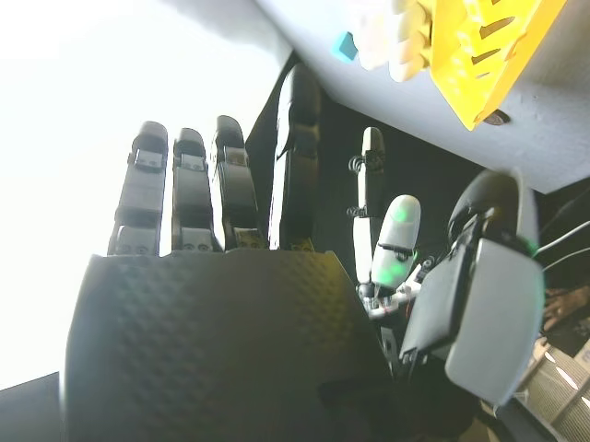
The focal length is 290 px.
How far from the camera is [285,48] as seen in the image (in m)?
0.561

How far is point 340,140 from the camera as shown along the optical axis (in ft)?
2.440

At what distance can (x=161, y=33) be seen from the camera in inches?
15.70

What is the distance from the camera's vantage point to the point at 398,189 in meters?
0.742

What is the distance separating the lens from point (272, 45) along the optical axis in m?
0.536

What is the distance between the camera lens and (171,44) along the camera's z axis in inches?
16.42

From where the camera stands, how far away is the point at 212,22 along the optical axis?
1.430ft
